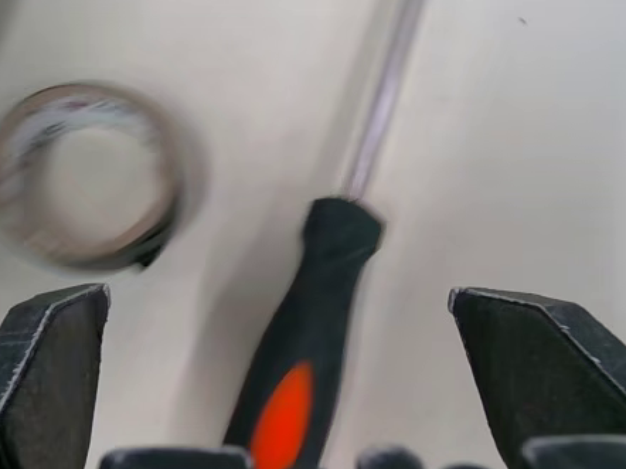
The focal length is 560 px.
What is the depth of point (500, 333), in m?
0.086
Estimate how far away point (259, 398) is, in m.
0.131
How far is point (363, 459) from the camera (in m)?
0.059
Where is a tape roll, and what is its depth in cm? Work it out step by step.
Location: (60, 111)
Opposite edges: (75, 267), (95, 84)
Size in pixels = sqrt((95 - 75)^2 + (267 - 84)^2) = 184 px
Actual size ≈ 4.7 cm
Depth = focal length * actual size / size in pixels = 560 * 4.7 / 184 = 14.3 cm
